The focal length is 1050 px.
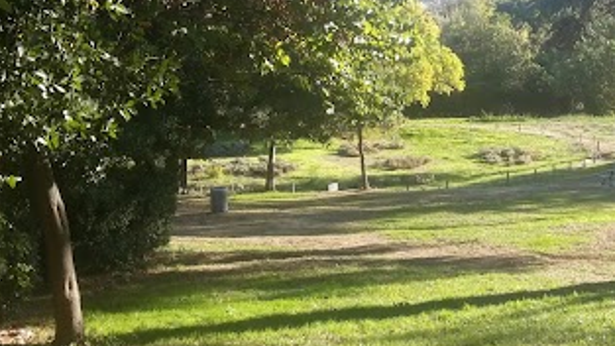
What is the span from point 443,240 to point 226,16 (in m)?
13.0

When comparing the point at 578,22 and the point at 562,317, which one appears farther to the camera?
the point at 578,22

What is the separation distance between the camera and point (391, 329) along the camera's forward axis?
38.5 feet

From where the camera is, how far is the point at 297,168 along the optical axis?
51.0m

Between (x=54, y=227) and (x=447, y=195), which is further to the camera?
(x=447, y=195)

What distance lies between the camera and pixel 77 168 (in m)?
14.0

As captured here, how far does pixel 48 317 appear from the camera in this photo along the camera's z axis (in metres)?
13.6

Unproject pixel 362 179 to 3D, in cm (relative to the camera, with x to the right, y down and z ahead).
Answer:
(229, 28, 4361)

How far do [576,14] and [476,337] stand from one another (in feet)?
29.1

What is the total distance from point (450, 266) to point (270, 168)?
25910mm

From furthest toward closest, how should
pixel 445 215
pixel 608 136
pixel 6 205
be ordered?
1. pixel 608 136
2. pixel 445 215
3. pixel 6 205

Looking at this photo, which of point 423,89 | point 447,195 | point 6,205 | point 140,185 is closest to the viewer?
point 6,205

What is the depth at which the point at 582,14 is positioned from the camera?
1795cm

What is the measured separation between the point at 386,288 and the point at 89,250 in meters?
4.36

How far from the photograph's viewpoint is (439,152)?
181 ft

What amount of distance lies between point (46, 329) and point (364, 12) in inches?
217

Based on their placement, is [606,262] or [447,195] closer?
[606,262]

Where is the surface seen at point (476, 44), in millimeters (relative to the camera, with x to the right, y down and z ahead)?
(11990, -9157, 73926)

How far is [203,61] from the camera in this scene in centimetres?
1113

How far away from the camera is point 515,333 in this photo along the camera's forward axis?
10.9 meters

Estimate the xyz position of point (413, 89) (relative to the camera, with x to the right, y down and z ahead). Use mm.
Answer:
(4710, -3710, 46481)

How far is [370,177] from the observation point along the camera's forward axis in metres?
47.3

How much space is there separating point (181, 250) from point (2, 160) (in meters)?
11.6
